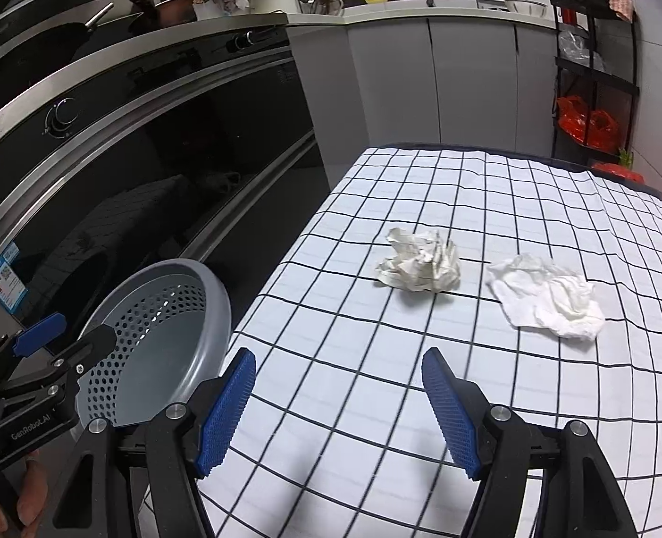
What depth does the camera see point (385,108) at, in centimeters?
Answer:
The camera sees point (385,108) at a depth of 117.8 cm.
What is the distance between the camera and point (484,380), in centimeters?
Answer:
In this image, the depth of point (484,380) is roughly 17.7 cm.
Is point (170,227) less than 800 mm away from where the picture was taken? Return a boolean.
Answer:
True
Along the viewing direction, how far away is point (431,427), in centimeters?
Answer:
From the lens, point (431,427) is about 16.4 cm away.
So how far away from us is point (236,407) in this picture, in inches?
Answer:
The range from the camera to point (236,407) is 3.6 in.
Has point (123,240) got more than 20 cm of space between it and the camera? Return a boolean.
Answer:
True
